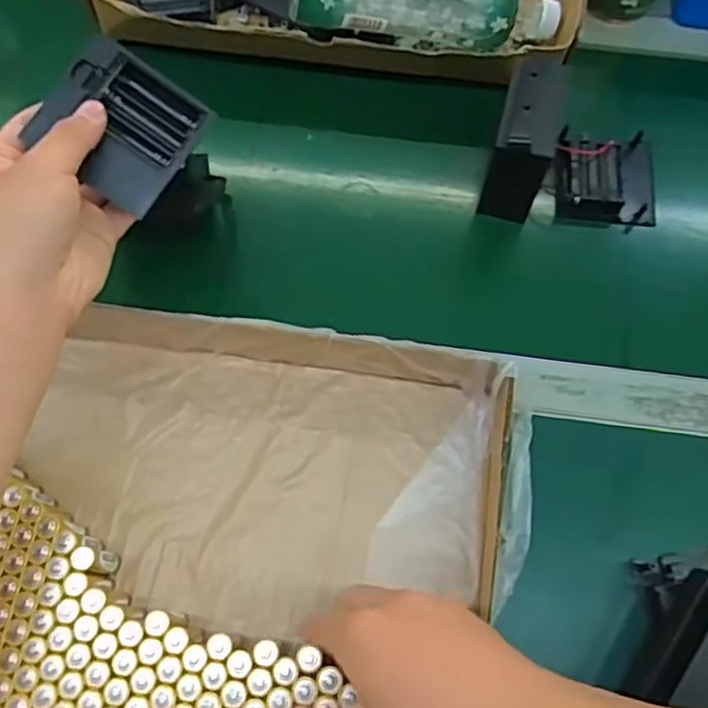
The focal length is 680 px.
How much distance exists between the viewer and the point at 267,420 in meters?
0.457

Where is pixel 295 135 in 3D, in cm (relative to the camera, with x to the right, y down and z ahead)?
(-5.7, -21.2, 65.8)

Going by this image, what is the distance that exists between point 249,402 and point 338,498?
0.291ft

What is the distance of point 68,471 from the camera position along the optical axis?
44.9 cm

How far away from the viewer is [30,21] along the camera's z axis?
730 mm

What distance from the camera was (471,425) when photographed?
459 mm

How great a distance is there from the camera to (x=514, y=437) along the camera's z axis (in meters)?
0.454

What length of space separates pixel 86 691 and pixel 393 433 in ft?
0.758

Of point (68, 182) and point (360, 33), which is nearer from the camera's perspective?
point (68, 182)

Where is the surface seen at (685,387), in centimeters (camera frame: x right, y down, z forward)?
(23.2, 2.3, 47.6)

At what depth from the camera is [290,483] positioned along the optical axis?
1.450 ft

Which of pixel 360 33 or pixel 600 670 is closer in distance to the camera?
pixel 600 670

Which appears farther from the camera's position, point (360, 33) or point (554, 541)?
point (360, 33)

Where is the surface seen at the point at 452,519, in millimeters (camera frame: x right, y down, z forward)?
(63, 106, 437)

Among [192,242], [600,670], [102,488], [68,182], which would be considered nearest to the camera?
[68,182]

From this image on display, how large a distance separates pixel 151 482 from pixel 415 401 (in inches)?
7.22

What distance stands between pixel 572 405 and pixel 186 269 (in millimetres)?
331

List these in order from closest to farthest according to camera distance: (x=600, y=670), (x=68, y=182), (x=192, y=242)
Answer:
(x=68, y=182), (x=600, y=670), (x=192, y=242)

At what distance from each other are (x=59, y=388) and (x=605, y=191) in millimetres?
430

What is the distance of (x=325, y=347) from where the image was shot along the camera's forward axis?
43.7cm

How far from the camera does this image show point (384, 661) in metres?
0.320

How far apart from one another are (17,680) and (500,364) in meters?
0.323

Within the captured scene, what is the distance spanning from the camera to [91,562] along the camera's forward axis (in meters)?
0.382
